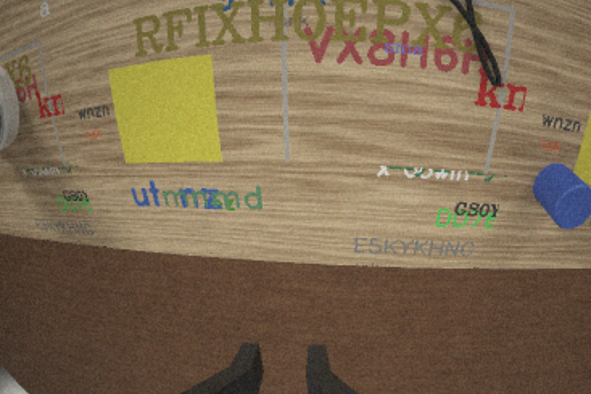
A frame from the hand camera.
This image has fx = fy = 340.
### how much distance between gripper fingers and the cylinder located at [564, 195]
203 mm

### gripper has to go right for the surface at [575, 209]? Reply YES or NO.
YES

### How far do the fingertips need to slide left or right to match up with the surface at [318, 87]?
Right: 12 mm

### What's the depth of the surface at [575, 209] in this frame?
204 mm

